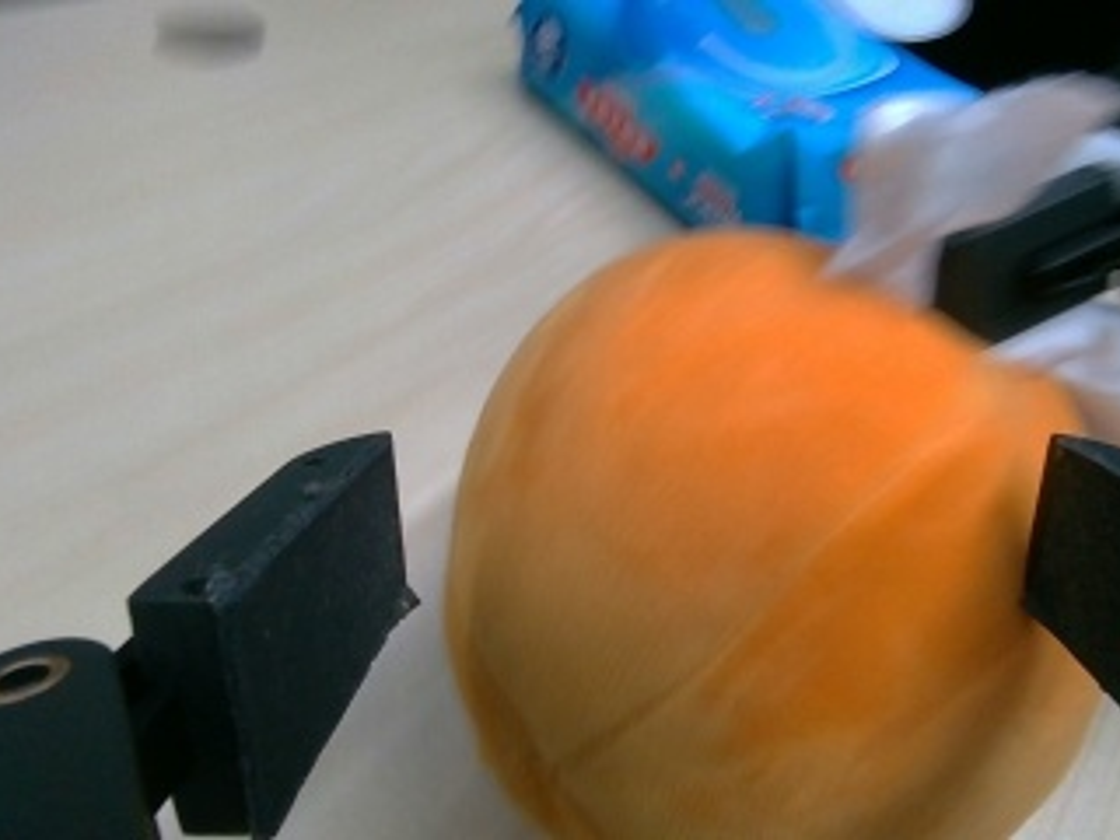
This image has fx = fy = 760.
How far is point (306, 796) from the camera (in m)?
0.150
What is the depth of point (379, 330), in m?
0.248
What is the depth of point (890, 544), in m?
0.100
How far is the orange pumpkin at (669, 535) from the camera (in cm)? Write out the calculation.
Actual size ≈ 7.4 cm
Edge pixels: (453, 535), (1027, 535)
Size in the image = 1027 - 453 = 574 px
Depth = focal length · actual size / size in the image = 760 · 7.4 / 574 = 9.8 cm
